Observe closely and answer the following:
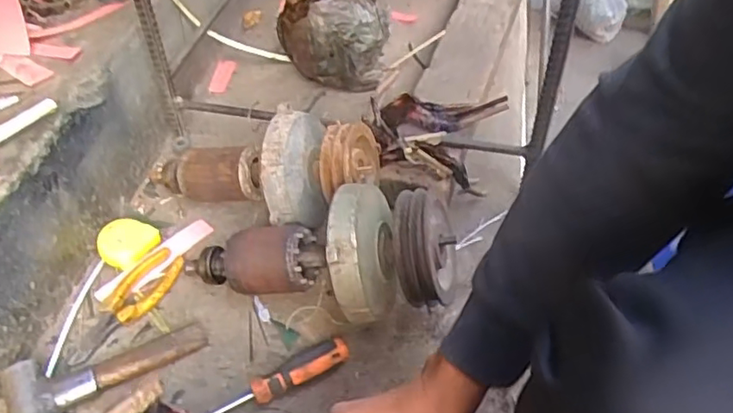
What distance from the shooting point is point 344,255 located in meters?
0.582

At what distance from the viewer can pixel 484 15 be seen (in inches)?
40.85

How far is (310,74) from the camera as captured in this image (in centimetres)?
99.5

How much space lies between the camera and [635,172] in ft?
1.159

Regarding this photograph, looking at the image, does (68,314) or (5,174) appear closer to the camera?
(5,174)

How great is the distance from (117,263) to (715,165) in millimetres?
638

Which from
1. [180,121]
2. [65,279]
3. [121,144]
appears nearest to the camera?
[65,279]

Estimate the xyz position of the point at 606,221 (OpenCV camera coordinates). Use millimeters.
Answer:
(146, 9, 371)

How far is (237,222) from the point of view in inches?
31.29

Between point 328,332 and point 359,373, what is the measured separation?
56 millimetres

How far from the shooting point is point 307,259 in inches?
26.23

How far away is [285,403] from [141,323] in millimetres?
198

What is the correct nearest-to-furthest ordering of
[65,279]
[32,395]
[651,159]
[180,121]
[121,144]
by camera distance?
[651,159] → [32,395] → [65,279] → [121,144] → [180,121]

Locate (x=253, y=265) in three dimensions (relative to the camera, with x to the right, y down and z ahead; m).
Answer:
(-0.124, 0.065, 0.654)

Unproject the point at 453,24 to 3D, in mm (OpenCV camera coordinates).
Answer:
(146, -308, 1023)

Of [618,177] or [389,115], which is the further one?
[389,115]

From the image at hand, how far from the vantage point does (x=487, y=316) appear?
405 mm

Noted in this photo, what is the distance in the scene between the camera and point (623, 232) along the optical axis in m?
0.370

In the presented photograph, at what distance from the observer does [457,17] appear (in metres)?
1.040

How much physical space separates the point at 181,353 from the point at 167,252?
0.477ft

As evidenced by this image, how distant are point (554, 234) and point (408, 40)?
798 millimetres

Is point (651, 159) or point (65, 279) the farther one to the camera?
point (65, 279)

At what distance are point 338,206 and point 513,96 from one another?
0.610 meters
